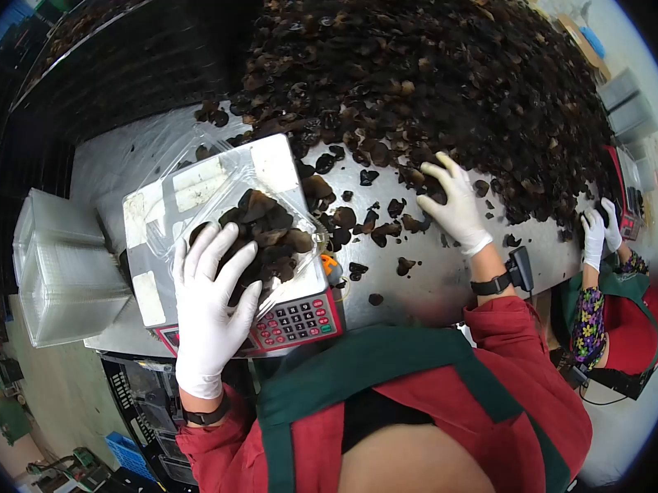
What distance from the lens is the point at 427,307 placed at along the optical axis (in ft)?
1.385

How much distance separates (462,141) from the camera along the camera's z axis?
1.327ft

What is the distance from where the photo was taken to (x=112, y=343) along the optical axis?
1.324ft

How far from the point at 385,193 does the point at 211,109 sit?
382 millimetres

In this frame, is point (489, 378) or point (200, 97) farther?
point (200, 97)

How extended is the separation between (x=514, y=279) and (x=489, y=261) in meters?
0.054

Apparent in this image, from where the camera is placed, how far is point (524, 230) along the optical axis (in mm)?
428

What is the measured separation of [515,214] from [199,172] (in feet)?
1.889

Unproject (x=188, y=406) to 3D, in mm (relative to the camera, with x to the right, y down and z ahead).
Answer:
(-170, 200, 230)

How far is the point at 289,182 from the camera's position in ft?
1.029

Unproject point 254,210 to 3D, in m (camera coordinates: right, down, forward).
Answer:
(-0.083, -0.040, 0.274)

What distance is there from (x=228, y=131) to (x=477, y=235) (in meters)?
0.478

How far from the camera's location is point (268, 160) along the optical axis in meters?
0.315

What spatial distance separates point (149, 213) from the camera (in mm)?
308

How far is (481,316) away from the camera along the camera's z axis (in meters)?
0.340

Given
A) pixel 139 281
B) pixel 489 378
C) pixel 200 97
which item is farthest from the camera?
pixel 200 97

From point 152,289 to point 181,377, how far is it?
15.0 cm

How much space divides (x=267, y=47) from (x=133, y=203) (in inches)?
14.18

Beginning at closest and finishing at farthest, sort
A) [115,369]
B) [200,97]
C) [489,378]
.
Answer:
[489,378] < [200,97] < [115,369]

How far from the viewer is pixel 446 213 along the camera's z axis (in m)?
0.369

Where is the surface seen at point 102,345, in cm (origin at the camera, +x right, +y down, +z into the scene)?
(-56.6, 25.9, 40.8)

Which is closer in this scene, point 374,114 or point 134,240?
point 134,240

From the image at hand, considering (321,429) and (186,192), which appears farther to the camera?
(186,192)
